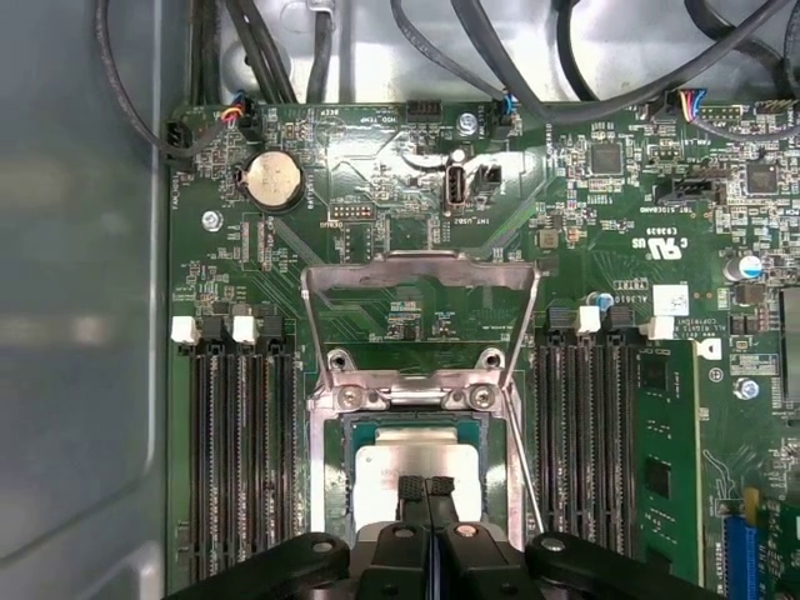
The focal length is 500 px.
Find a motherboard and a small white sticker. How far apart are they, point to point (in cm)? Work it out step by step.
Motherboard: pixel (573, 234), depth ≈ 18.1 cm
Small white sticker: pixel (670, 299), depth ≈ 18.1 cm
Gap across the image ≈ 4.3 cm
Depth gap = 18.1 − 18.1 = 0.0 cm
Total distance = √(gap across the image² + depth gap²) = √(4.3² + 0.0²) = 4.3 cm
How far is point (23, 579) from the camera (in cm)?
11.4
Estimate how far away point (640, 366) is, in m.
0.170
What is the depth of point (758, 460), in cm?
17.8
